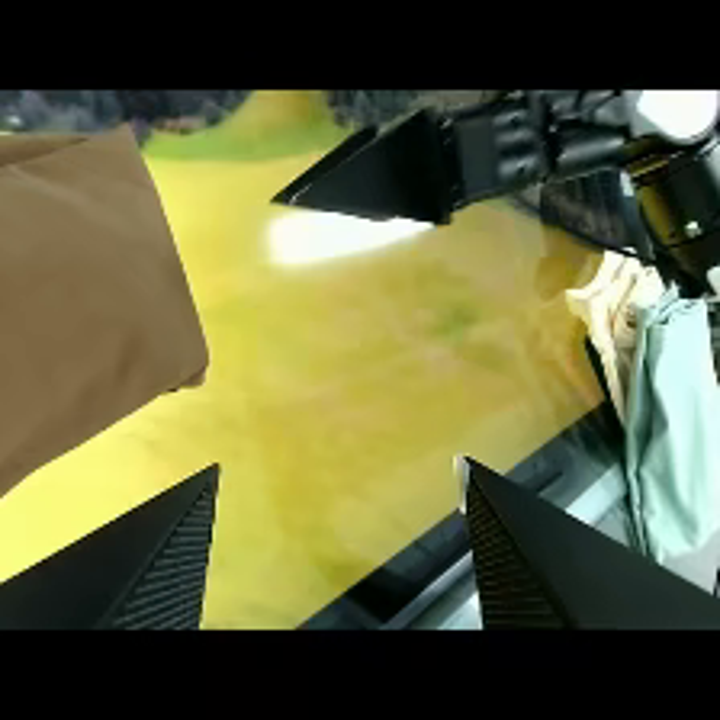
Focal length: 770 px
In camera coordinates, point x=583, y=239 has a depth of 1027 millimetres.
From where the picture was taken, point x=621, y=358 is about 916 millimetres away.
The direct distance between point x=403, y=200 and point x=416, y=499 works out to 329 millimetres.
Going straight from point x=583, y=239 to point x=621, y=358 covers 195 millimetres.
The actual distance between point x=303, y=573 and point x=59, y=522 is close to 199 millimetres.
Seen from the camera, point x=265, y=522 lies at a depth of 558 millimetres.
